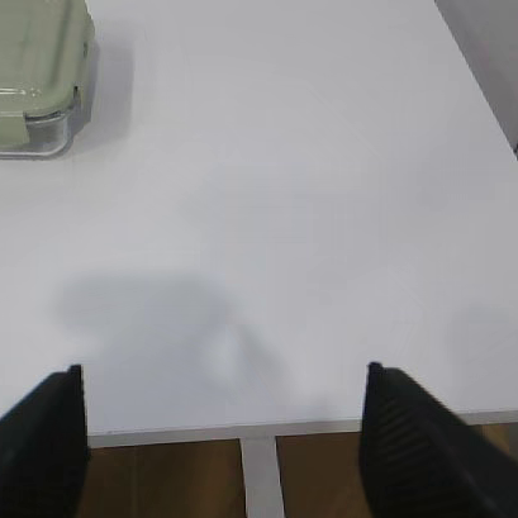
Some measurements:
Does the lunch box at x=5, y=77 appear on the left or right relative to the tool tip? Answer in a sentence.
With the gripper as reference, the lunch box at x=5, y=77 sits to the left.

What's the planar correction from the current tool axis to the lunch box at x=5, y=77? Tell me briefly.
Go 0.126 metres left and 0.028 metres up.

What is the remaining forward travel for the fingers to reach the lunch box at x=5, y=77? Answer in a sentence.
Counting only the direction the gripper points, the lunch box at x=5, y=77 is ahead of the jaw tips by 0.301 metres.

